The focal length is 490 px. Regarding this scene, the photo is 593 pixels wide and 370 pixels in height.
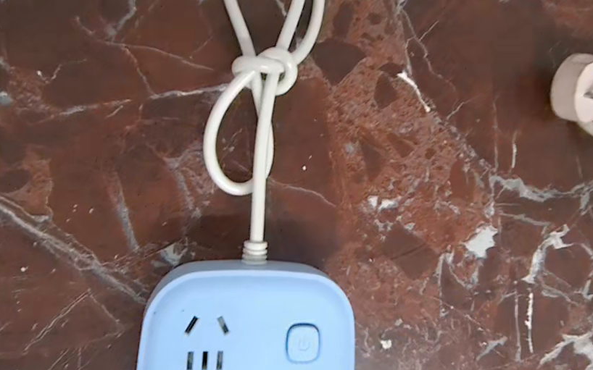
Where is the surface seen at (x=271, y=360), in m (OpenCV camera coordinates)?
(-0.011, 0.073, 0.226)

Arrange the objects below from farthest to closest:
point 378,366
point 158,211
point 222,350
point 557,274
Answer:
point 557,274
point 378,366
point 158,211
point 222,350

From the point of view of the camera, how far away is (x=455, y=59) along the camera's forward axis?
0.911 feet

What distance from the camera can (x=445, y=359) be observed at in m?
0.280

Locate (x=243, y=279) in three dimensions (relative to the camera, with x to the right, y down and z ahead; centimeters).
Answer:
(-2.4, 3.9, 22.3)

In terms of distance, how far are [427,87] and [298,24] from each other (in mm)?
81

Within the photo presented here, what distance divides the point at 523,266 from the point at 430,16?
0.488 ft

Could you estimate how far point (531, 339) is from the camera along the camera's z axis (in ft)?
0.962

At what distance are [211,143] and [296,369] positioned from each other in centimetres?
10.6

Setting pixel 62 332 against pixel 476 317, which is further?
pixel 476 317

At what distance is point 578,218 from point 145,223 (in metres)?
0.254

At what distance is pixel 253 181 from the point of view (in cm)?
23.6

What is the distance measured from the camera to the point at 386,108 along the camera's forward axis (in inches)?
10.57

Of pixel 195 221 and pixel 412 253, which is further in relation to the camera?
pixel 412 253

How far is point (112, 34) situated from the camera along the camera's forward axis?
0.235m

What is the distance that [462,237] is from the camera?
282mm

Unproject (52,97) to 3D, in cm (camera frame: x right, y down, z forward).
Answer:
(-11.4, -3.9, 23.0)

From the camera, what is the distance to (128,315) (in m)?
0.241

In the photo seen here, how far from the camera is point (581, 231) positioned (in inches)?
11.82

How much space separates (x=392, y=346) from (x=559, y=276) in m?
0.114

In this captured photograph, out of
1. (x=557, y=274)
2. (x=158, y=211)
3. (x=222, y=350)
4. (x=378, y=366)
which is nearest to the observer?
(x=222, y=350)

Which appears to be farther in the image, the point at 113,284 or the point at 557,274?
the point at 557,274

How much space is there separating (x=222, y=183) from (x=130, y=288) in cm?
6.5
